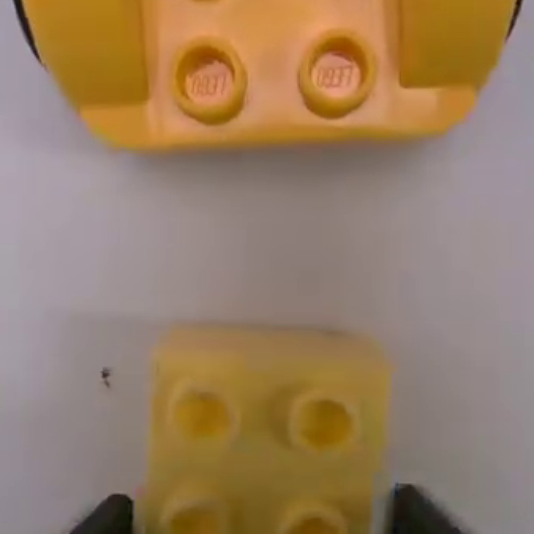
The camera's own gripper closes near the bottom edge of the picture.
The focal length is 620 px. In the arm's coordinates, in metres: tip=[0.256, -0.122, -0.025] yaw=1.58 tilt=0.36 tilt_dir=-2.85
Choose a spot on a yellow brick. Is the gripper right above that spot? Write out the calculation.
Yellow brick: at (270, 470)
Spot straight below the gripper: (263, 525)
Gap right in the picture ≈ 0.002 m
Gap up in the picture ≈ 0.012 m
Picture right, in the arm's axes = (cos(yaw), sin(yaw)) = (cos(1.58), sin(1.58)) = (-0.009, 1.000)
Picture up, in the arm's axes = (-sin(yaw), cos(yaw)) = (-1.000, -0.009)
Move = gap right × picture right + gap up × picture up = 0.002 × (-0.009, 1.000) + 0.012 × (-1.000, -0.009) = (-0.012, 0.002) m
New position = tip + move = (0.256, -0.122) + (-0.012, 0.002) = (0.244, -0.120) m
Length of the move = √((-0.012)² + 0.002²) = 0.012 m
Lined up (within 0.02 m)? 0.012 < 0.02, so yes
